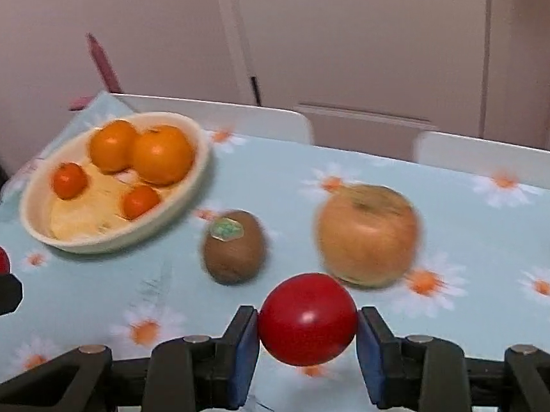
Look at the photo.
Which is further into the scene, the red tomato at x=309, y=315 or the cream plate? the cream plate
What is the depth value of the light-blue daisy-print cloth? approx. 329 mm
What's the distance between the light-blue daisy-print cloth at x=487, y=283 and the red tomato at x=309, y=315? approx. 239 mm
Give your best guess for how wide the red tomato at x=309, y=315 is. approx. 30 mm
